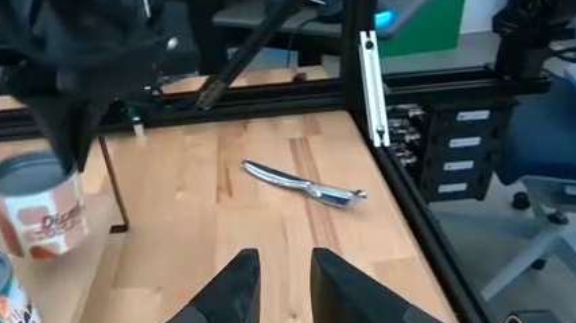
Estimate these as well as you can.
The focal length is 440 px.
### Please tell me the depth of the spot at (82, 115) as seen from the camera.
29.3 cm

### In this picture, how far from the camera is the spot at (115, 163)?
55.2 cm

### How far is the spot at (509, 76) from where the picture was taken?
67.9 cm

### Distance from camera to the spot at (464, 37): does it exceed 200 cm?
Yes

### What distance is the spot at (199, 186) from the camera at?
50.4 cm

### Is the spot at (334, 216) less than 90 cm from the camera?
Yes

